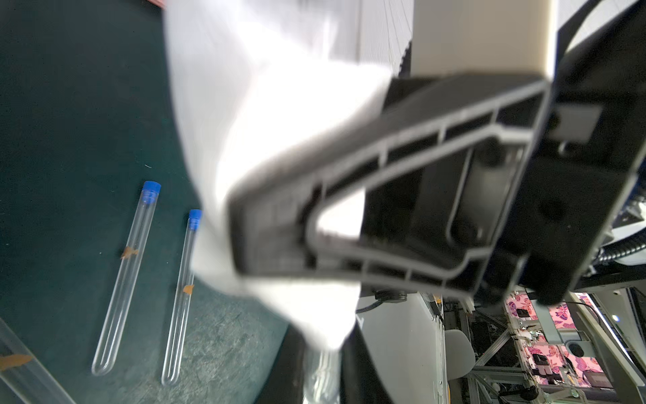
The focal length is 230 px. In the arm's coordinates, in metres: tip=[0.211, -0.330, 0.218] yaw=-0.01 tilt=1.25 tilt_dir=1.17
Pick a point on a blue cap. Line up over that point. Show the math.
Blue cap: at (151, 188)
Going straight down, the gripper lands at: (149, 344)
Gap right in the picture ≈ -0.051 m
Gap up in the picture ≈ 0.129 m
Picture right, in the arm's axes = (cos(yaw), sin(yaw)) = (cos(-0.01), sin(-0.01)) = (1.000, -0.010)
Picture up, in the arm's axes = (-sin(yaw), cos(yaw)) = (0.010, 1.000)
Move = gap right * picture right + gap up * picture up = -0.051 * (1.000, -0.010) + 0.129 * (0.010, 1.000) = (-0.050, 0.130) m
Target = tip + move = (0.211, -0.330) + (-0.050, 0.130) = (0.161, -0.200) m
Length of the move = sqrt((-0.050)^2 + 0.130^2) = 0.139 m
Lined up to begin with (within 0.02 m)? 0.139 >= 0.02, so no
